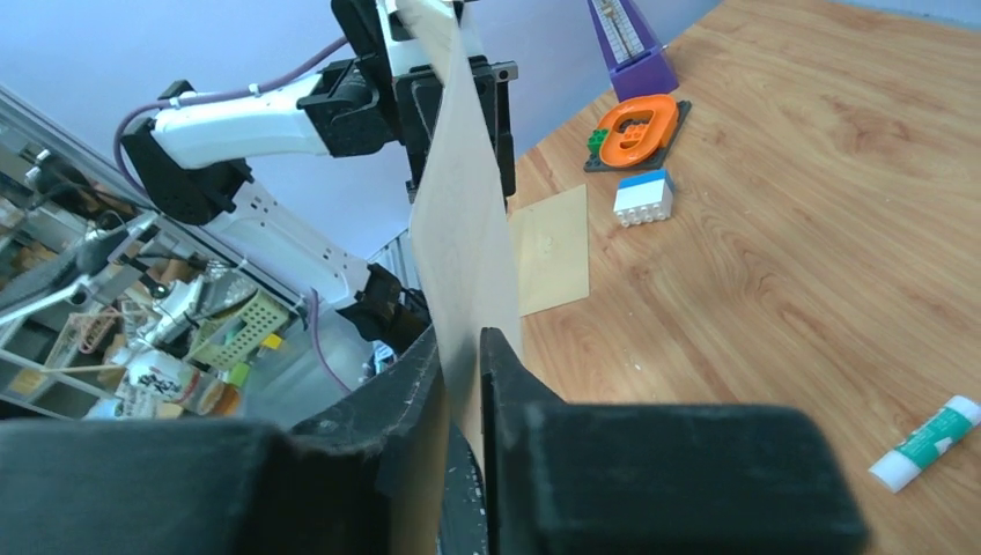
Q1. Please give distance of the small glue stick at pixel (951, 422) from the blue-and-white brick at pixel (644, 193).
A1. 374 millimeters

